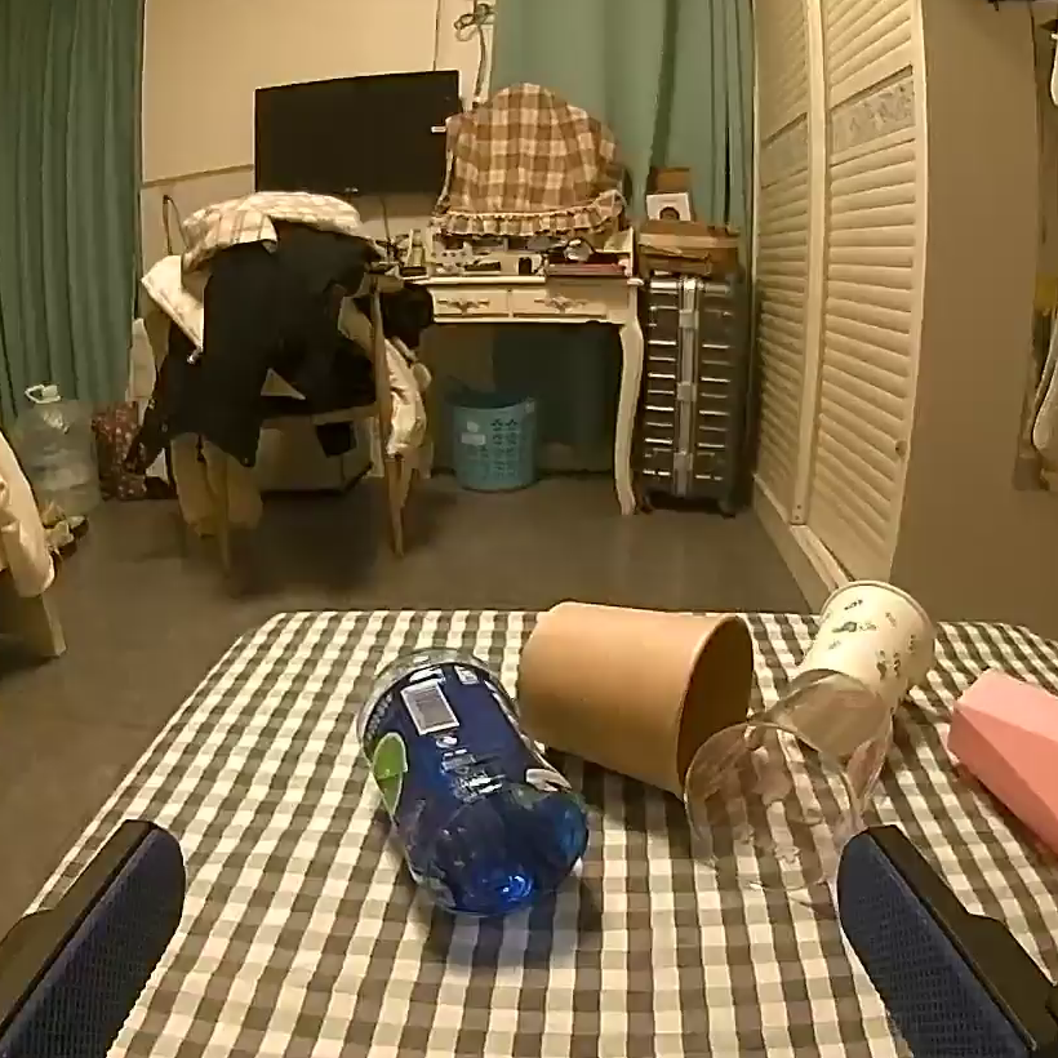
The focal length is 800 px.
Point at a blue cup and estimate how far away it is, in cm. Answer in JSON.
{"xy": [470, 786], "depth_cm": 26.7}
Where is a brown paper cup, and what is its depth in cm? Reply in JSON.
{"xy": [631, 696], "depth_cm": 32.4}
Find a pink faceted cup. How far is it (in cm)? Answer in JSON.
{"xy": [1050, 767], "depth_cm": 28.3}
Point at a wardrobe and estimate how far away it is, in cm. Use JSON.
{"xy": [863, 173], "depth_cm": 135.0}
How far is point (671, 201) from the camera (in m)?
2.274
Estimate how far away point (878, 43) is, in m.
1.151
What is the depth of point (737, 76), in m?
2.100
